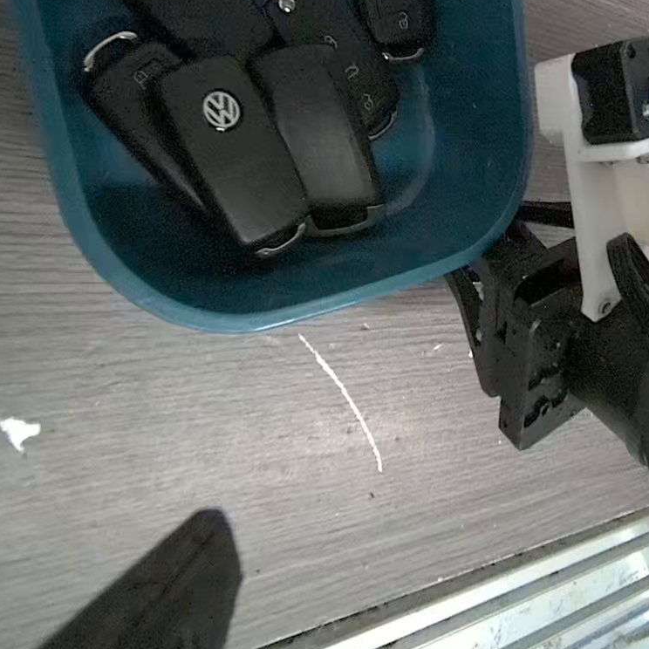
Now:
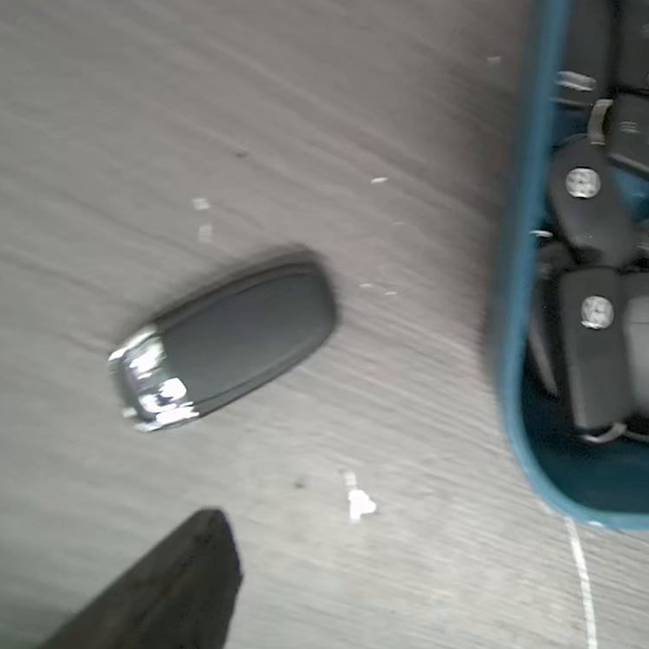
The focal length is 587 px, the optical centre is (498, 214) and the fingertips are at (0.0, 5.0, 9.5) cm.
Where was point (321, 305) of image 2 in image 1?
out of view
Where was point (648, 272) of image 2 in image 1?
[281, 49]
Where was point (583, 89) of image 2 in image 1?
out of view
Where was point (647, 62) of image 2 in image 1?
out of view
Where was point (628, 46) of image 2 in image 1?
out of view
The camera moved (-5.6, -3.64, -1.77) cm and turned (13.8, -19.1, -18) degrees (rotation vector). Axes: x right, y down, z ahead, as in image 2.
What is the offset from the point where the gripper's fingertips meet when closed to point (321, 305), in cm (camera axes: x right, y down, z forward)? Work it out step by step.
Same point in image 1: out of view, so can't triangulate
Depth ≈ 23.0 cm
Right of the camera ≈ -7.0 cm
Down from the camera ≈ 3.4 cm
Offset = (right, down, depth) − fingertips = (-7.0, 3.4, 23.0) − (0.0, 5.0, 9.5) = (-7.0, -1.6, 13.5) cm
Between the fingers? no
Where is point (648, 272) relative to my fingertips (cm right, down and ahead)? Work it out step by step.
Same point in image 1: (281, 49)
Lens distortion: small
Without the rotation = (281, 49) rotated by (-13.8, 19.1, 18) degrees = (522, 174)
Parallax in x = 522 − 648 = -126 px
Pixels from centre = 522 − 498 = 24 px
Depth = (focal length × move right − pixels from centre × move ahead) / parallax = (587 × (-5.6) − 24 × (-1.77)) / (-126) = (-3287.2 − (-42.48)) / (-126) = -3244.72 / (-126) = 25.8 cm
Right of the camera = (x − centre x) × depth / focal length = (648 − 498) × 25.8 / 587 = 6.6 cm
Down from the camera = (y − centre y) × depth / focal length = (272 − 214) × 25.8 / 587 = 2.5 cm
Offset = (right, down, depth) − fingertips = (6.6, 2.5, 25.8) − (0.0, 5.0, 9.5) = (6.6, -2.5, 16.3) cm
Between the fingers? no
